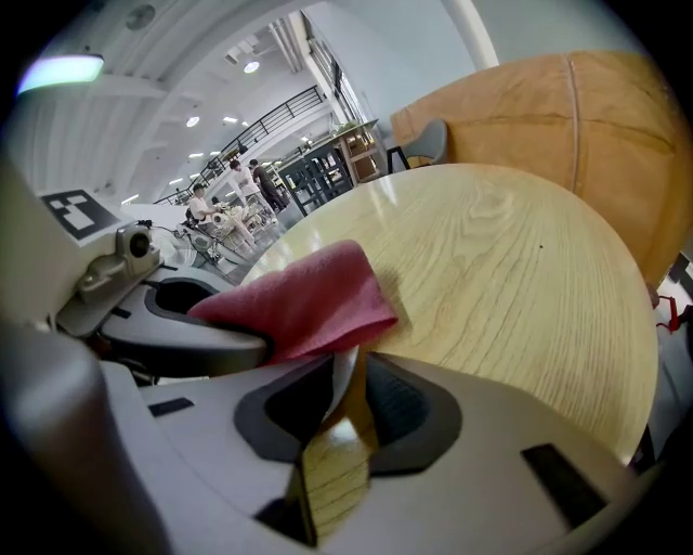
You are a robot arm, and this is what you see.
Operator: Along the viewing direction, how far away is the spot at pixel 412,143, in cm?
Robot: 101.6 cm
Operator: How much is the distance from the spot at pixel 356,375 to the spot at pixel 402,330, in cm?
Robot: 5.3 cm
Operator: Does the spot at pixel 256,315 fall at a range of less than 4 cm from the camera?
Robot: no
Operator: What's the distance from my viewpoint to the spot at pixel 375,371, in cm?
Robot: 8.7 cm
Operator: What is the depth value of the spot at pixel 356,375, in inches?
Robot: 4.7 in
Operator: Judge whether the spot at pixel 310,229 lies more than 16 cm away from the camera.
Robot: yes
